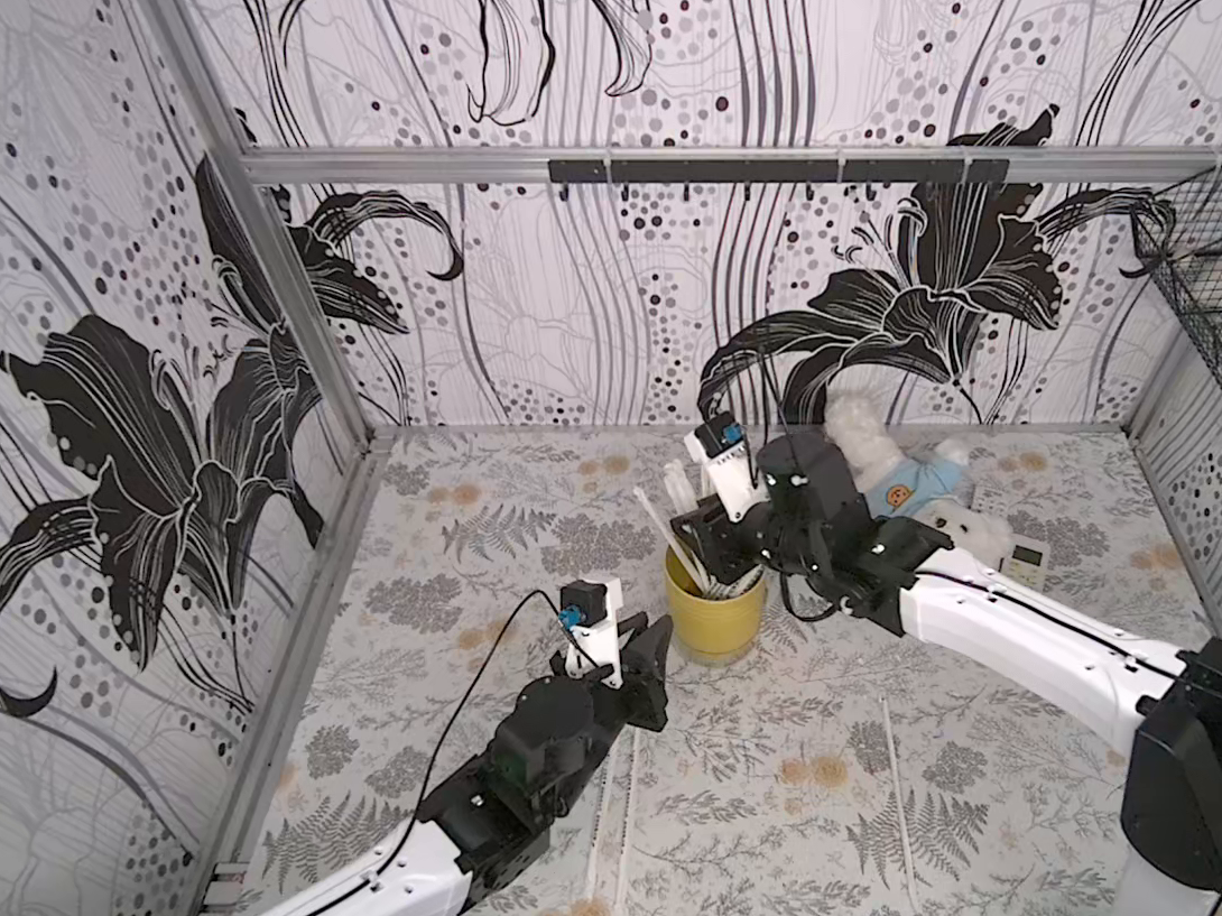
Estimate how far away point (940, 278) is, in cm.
108.8
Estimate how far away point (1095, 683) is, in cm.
49.6
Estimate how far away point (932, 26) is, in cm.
84.8
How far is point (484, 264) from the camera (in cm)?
106.4
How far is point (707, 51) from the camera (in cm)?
86.7
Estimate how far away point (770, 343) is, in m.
1.173
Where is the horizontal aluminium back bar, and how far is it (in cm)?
(764, 164), 96.3 cm
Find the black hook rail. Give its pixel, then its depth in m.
(557, 170), 0.925 m
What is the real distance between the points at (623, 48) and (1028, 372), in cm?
72.0
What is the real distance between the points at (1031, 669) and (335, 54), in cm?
89.4
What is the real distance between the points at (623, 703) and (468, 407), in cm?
69.9
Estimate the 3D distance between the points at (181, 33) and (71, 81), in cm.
14.7
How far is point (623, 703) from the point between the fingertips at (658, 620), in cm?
11.2
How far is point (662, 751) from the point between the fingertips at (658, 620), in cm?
21.2
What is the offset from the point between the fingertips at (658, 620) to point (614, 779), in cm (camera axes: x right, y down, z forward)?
-5.5, 19.0, 11.0
